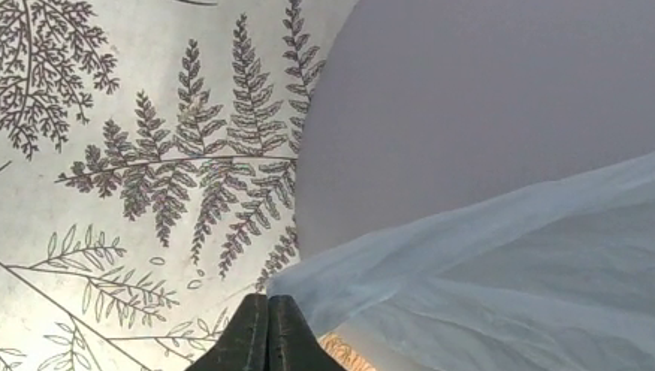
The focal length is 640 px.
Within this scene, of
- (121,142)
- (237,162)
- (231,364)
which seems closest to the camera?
(231,364)

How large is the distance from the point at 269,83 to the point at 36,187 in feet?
0.253

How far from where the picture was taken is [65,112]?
0.165 meters

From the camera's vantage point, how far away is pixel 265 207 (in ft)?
0.706

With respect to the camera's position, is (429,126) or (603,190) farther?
(429,126)

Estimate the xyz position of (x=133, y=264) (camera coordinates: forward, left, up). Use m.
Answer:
(0.189, 0.059, -0.024)

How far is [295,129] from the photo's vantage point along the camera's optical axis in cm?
21.4

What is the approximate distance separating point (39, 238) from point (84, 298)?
24 millimetres

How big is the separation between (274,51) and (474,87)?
6.1cm

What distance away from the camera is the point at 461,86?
189mm

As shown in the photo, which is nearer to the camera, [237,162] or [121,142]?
[121,142]

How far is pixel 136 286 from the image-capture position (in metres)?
0.192

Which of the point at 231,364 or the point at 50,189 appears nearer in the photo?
the point at 231,364

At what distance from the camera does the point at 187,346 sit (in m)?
0.210

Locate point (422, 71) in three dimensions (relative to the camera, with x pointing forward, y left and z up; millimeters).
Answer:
(198, -28, 34)

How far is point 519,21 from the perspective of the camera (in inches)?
7.20

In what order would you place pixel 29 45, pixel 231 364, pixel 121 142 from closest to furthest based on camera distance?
pixel 231 364, pixel 29 45, pixel 121 142

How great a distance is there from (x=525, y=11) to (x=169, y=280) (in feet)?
0.430

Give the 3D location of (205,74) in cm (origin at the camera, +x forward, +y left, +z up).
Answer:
(18.8, 3.6, 3.3)

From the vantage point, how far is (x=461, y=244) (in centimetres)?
17.6

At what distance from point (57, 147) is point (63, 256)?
0.103ft

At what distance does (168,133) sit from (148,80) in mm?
17

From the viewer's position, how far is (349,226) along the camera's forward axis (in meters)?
0.209
